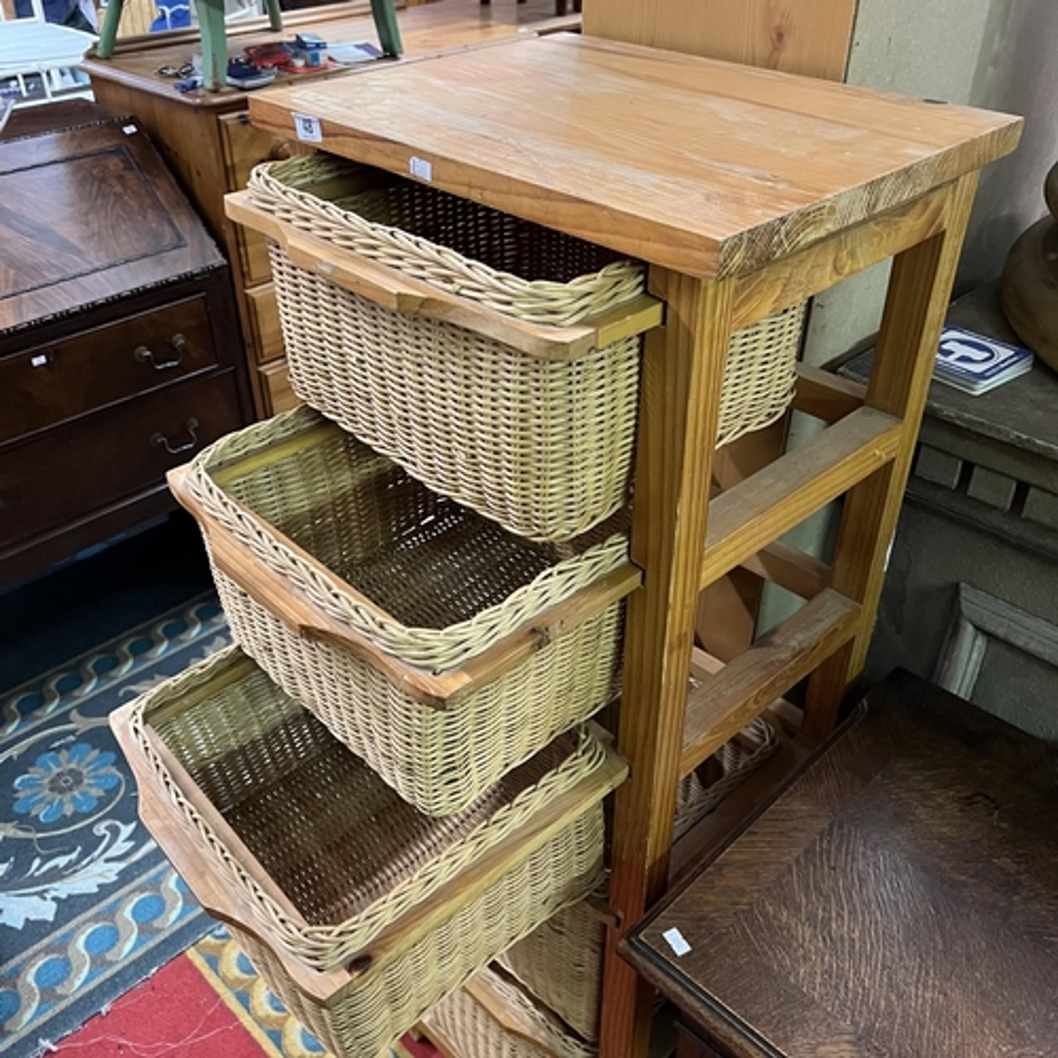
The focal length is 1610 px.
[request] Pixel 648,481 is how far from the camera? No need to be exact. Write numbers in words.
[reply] one hundred thirteen centimetres
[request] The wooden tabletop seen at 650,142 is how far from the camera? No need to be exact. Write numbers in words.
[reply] one hundred twelve centimetres
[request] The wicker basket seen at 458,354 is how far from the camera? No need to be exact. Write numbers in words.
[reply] one hundred ten centimetres
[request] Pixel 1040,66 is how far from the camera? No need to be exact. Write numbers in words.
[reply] one hundred forty-eight centimetres
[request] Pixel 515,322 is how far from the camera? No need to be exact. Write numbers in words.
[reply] one hundred three centimetres
